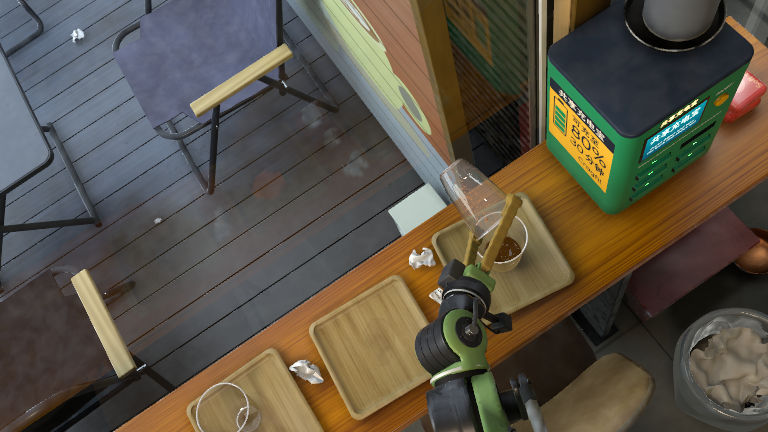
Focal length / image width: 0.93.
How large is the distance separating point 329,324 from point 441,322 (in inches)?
17.12

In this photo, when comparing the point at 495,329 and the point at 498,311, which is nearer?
the point at 495,329

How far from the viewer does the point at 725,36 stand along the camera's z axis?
1.05 m

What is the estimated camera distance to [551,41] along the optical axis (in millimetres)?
1208

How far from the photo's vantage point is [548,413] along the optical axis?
1.37 m

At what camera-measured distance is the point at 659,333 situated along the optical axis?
81.48 inches

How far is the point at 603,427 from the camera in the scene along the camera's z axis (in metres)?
1.22

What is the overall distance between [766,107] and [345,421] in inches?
37.75

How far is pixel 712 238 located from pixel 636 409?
89.5cm

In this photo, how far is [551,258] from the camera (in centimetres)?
128.6

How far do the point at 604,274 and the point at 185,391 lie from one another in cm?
79.8

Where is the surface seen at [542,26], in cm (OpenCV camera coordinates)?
(25.6, -30.7, 115.5)

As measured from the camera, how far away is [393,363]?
4.174 ft

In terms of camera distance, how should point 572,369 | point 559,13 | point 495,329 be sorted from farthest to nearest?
point 572,369 > point 559,13 > point 495,329

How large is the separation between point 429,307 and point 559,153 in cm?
37.3

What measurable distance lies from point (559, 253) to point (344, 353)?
42.7 centimetres

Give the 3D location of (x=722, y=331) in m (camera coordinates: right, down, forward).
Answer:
(0.846, 0.289, 1.785)

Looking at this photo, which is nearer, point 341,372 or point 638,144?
point 638,144

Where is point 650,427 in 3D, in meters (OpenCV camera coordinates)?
(0.739, 0.587, 1.981)

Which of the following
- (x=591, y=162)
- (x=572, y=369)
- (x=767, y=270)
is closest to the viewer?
(x=591, y=162)

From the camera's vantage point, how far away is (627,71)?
106.1 centimetres

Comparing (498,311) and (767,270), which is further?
(767,270)

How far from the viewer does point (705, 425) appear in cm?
195.6
